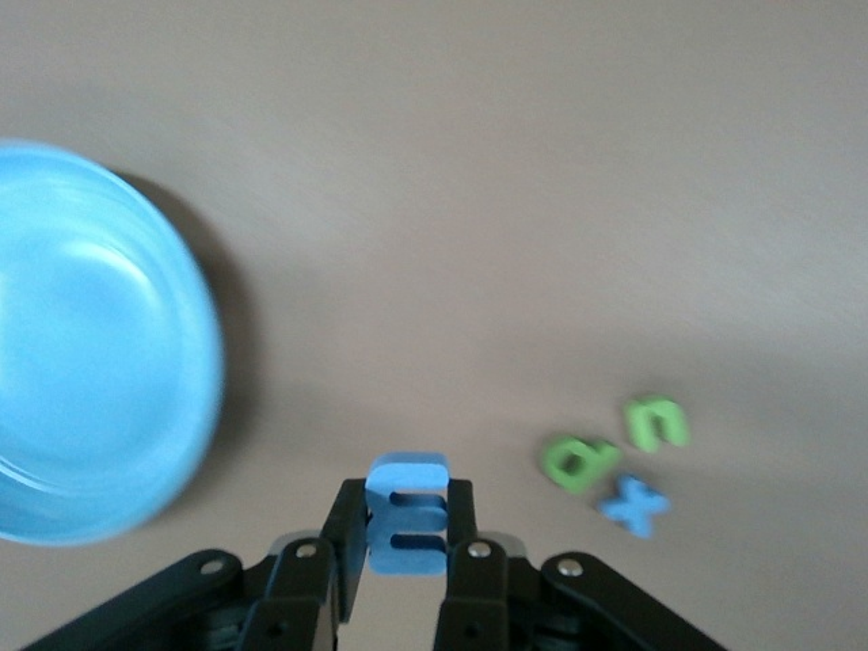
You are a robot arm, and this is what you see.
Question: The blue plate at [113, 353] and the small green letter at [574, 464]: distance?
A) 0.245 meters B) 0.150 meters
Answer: A

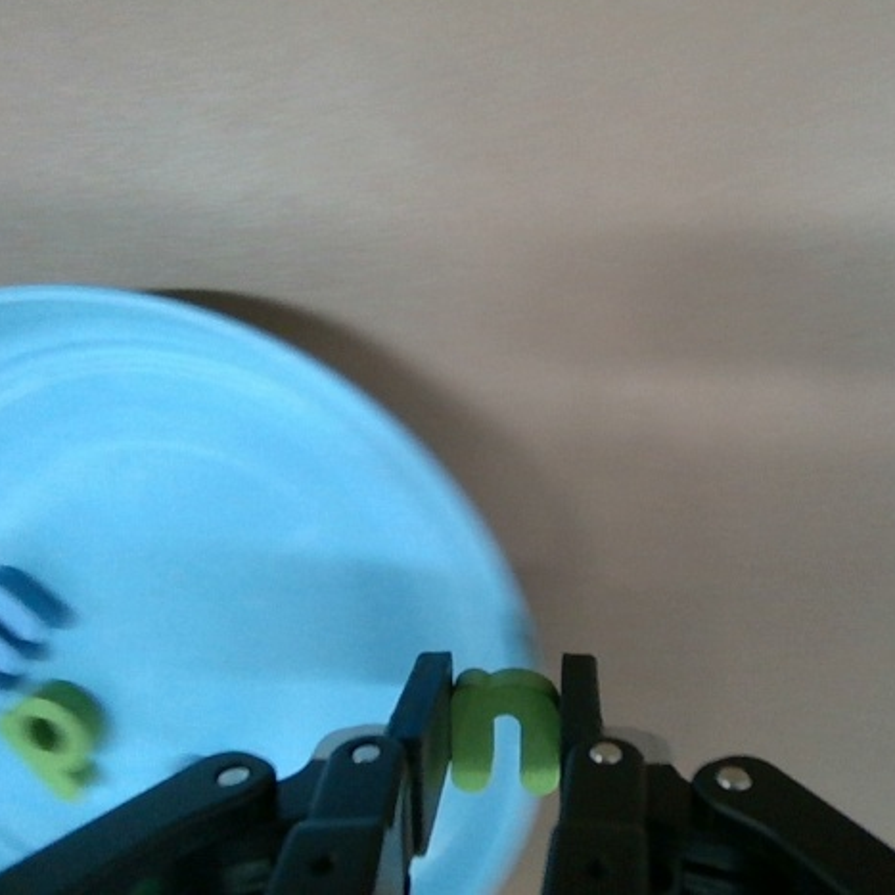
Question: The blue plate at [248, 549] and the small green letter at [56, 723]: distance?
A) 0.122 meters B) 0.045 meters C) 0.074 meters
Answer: C

